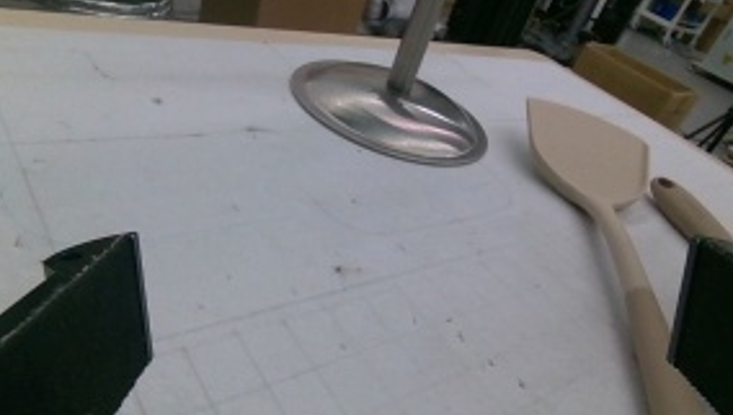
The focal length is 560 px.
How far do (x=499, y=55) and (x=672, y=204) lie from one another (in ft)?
0.96

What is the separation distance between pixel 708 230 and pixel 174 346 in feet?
1.18

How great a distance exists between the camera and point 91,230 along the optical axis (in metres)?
0.22

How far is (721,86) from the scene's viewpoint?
3672 millimetres

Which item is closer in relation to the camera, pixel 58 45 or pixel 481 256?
pixel 481 256

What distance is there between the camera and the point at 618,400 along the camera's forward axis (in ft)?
0.77

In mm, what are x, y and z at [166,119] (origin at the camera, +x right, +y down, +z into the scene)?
(-109, -47, 303)

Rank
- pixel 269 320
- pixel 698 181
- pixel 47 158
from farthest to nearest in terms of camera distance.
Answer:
pixel 698 181, pixel 47 158, pixel 269 320

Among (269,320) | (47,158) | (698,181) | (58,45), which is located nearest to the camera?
(269,320)

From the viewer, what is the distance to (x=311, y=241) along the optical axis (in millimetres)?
258

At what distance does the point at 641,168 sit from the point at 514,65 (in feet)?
0.77

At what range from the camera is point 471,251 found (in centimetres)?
29.3

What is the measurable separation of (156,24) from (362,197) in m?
0.22

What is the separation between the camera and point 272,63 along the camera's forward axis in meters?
0.41

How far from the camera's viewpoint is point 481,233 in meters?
0.31

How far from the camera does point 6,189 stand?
0.22 meters

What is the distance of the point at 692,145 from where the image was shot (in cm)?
59.5

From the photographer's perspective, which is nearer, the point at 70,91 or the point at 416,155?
the point at 70,91

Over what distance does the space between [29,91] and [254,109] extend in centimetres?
12.1

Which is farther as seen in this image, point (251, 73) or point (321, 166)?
point (251, 73)

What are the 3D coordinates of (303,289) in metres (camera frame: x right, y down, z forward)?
(-0.026, 0.034, 0.230)

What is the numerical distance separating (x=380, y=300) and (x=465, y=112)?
0.785 ft

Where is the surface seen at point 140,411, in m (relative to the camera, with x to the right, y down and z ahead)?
(-0.068, 0.061, 0.164)
